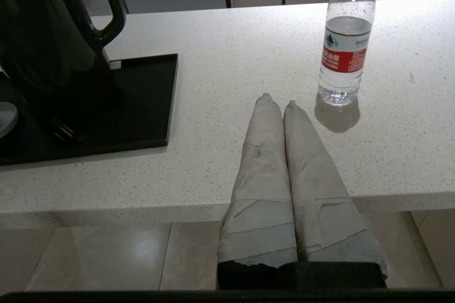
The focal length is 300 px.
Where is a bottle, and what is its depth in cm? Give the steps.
Position in the image: (346, 44)
Endpoints: (324, 34), (369, 40)
Apparent size = sqrt((369 - 324)^2 + (40 - 34)^2) = 45 px
Physical size: about 5.9 cm
Depth = focal length * physical size / apparent size = 300 * 5.9 / 45 = 39.3 cm
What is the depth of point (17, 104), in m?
0.502
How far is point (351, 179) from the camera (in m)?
0.366
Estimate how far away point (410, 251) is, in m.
1.033
